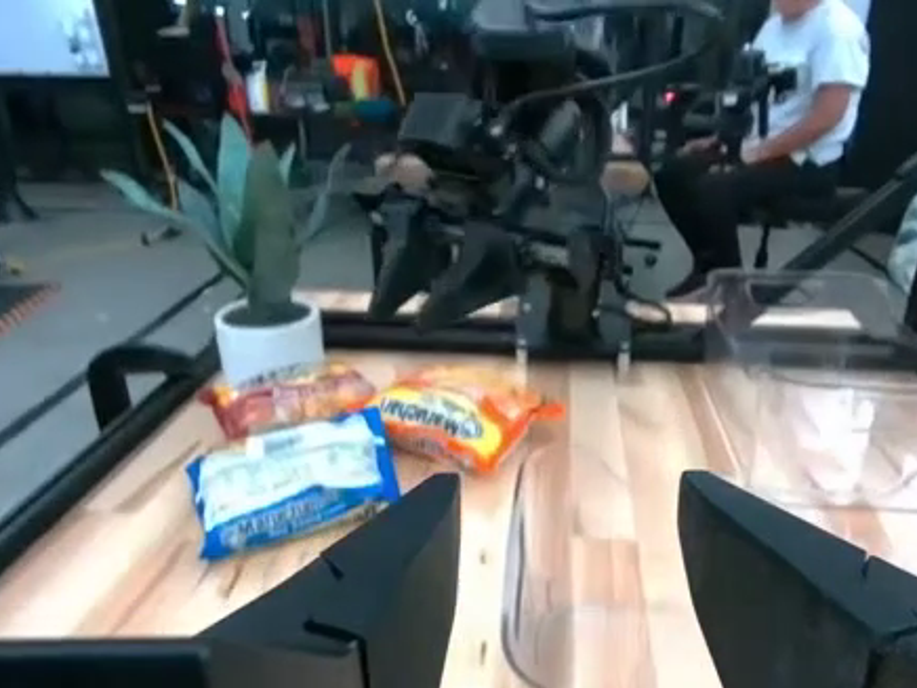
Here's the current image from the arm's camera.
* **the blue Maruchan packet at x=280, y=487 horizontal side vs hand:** Left.
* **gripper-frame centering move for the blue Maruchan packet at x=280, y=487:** Left 16.7 cm, down 17.3 cm.
